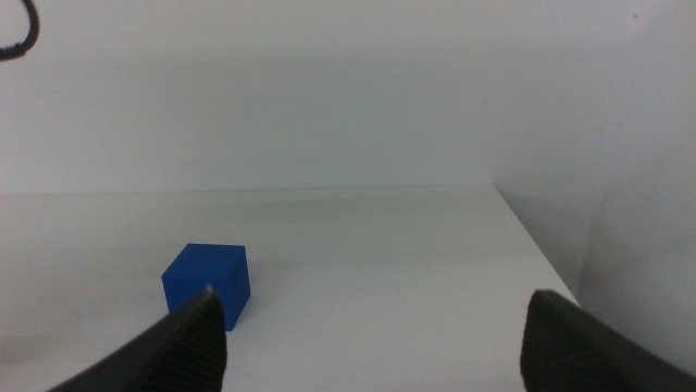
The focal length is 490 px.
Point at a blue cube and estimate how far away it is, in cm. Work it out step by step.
Position in the image: (209, 266)
Edge pixels: (163, 285), (249, 288)
Span in the image = √((249 - 163)² + (288 - 285)²) = 86 px
Actual span ≈ 7.1 cm
Distance = focal length · actual span / span in the image = 490 · 7.1 / 86 = 40.5 cm
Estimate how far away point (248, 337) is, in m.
0.391
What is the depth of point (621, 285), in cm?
62.1
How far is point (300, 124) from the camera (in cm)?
62.8
